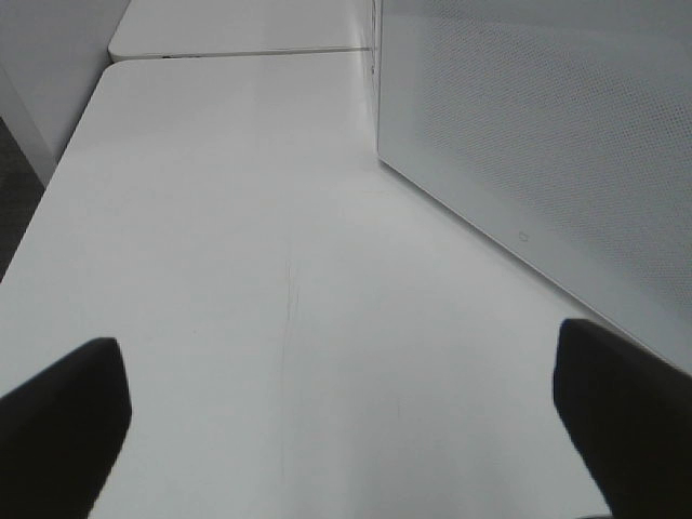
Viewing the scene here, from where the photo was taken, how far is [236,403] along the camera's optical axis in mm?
387

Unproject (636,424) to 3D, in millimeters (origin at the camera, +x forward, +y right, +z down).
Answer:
(93, 51, 33)

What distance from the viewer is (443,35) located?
40.1 cm

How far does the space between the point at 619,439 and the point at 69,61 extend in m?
0.696

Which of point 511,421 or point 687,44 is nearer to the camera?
point 687,44

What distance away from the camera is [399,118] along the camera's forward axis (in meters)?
0.493

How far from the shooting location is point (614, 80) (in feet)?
1.026

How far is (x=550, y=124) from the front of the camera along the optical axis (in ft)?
1.192

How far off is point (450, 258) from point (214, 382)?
220 millimetres

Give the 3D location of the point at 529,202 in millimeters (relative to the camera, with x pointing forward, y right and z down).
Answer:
(415, 144, -26)

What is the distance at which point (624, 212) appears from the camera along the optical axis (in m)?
0.351

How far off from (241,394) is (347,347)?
0.281 feet

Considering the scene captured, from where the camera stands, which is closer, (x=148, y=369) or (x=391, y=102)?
(x=148, y=369)

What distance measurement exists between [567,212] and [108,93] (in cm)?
55.9

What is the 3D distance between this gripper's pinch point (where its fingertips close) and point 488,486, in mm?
271

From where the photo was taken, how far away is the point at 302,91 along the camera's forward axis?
65.4 centimetres

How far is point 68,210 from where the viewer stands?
53.2 cm

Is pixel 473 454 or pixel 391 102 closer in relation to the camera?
pixel 473 454

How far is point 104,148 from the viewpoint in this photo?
23.47 inches

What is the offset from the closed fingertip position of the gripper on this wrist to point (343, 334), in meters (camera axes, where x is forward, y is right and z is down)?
(0.300, -0.001, 0.046)

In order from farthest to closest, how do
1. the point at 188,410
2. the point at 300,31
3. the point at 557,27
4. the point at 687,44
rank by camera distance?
the point at 300,31 → the point at 188,410 → the point at 557,27 → the point at 687,44

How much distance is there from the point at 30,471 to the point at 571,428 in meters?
0.103

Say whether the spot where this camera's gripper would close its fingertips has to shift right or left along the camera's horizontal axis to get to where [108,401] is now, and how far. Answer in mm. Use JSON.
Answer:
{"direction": "left", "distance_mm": 49}

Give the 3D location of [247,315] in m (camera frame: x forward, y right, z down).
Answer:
(0.438, -0.080, 0.065)

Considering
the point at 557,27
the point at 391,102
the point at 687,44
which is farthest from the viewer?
the point at 391,102

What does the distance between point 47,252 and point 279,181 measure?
0.225 m

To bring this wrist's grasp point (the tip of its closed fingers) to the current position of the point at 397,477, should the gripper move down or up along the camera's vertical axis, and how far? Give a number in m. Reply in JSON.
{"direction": "down", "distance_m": 0.124}
